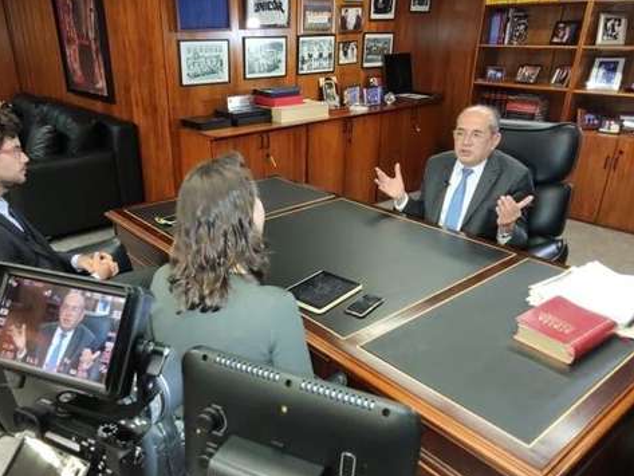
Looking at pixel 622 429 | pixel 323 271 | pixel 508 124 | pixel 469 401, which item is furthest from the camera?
pixel 508 124

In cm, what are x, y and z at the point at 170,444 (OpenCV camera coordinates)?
(-27, 39, 92)

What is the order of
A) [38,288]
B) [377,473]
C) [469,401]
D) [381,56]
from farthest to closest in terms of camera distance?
[381,56], [469,401], [38,288], [377,473]

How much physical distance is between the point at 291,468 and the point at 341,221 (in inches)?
59.8

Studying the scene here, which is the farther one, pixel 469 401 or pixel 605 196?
pixel 605 196

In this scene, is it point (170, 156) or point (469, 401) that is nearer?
point (469, 401)

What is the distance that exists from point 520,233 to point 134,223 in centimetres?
167

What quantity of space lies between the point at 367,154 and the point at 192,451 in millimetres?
4001

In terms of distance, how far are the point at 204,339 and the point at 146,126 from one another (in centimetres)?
311

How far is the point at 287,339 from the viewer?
44.9 inches

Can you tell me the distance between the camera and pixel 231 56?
3.86 metres

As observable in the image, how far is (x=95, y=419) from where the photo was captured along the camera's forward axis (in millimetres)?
764

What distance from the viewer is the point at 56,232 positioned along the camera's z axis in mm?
3682

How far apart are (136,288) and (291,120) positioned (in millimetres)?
3303

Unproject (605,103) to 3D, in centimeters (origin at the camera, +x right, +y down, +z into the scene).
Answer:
(235, -110, 445)

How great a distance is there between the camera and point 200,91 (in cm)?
378

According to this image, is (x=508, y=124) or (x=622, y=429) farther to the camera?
(x=508, y=124)

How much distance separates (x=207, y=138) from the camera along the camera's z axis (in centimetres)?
348

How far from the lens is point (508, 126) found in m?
2.69

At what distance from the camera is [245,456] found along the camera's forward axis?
0.66m

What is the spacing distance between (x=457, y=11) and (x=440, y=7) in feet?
0.67

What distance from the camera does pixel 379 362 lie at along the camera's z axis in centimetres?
123

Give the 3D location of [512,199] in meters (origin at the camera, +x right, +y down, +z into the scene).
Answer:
(0.80, -0.16, 2.20)
